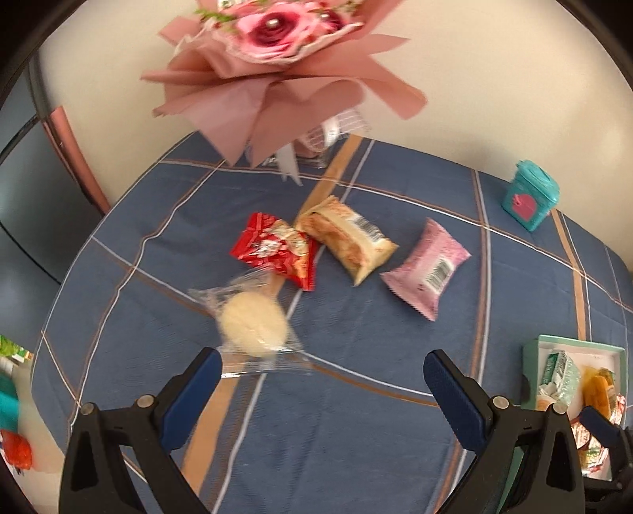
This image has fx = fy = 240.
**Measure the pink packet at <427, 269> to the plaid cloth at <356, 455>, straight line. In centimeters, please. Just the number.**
17.7

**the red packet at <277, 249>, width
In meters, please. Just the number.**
0.046

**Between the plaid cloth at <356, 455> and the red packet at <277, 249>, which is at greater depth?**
red packet

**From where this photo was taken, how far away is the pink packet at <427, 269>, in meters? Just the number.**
0.210

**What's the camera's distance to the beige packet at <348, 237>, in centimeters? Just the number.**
22.6

